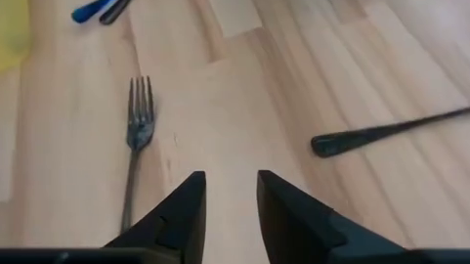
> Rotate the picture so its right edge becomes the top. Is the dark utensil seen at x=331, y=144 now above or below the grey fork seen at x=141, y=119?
above
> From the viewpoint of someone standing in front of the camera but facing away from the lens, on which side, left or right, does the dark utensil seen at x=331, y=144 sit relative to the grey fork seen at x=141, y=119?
right
